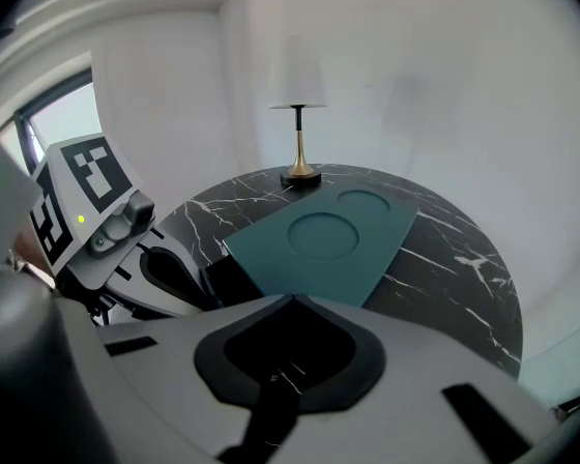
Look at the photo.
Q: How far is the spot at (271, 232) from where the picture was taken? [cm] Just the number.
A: 18.0
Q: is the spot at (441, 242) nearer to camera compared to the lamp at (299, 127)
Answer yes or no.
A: Yes
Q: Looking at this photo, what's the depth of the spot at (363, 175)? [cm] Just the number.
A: 47.1
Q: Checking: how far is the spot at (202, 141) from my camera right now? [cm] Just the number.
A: 111.9
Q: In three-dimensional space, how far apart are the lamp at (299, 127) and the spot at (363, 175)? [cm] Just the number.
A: 25.8
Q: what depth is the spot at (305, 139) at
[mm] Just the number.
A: 685
